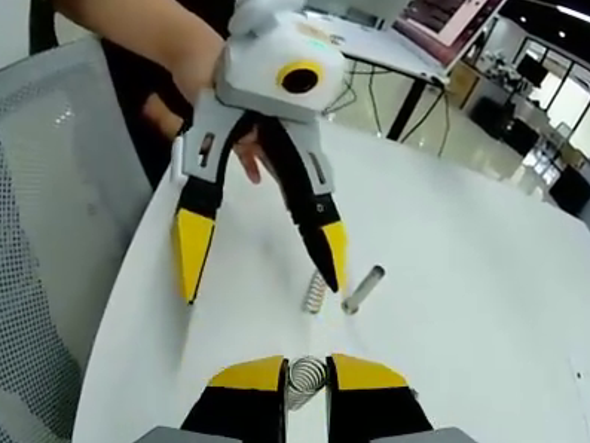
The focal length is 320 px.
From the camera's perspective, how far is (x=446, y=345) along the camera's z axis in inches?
10.79

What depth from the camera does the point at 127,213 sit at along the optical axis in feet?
0.906

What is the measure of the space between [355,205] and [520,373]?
0.990ft

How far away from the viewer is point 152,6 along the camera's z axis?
0.198 meters

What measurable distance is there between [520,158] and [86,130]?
521.6 cm

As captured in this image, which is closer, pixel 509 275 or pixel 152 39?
pixel 152 39

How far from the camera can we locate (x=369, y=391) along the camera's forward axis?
0.079m

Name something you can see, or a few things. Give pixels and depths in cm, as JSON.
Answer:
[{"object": "spring", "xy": [308, 373], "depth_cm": 11.5}]

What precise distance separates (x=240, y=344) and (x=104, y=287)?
129mm

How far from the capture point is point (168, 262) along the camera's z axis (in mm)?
257

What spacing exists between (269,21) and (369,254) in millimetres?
255

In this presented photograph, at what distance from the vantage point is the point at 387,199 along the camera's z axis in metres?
0.429

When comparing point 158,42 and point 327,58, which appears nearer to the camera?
point 327,58

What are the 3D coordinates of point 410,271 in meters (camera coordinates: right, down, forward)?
(0.132, 0.057, 0.339)

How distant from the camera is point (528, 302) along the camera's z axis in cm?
36.2

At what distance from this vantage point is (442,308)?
31.0cm

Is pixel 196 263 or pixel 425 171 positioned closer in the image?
pixel 196 263

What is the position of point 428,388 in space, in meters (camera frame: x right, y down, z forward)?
(0.119, 0.149, 0.234)
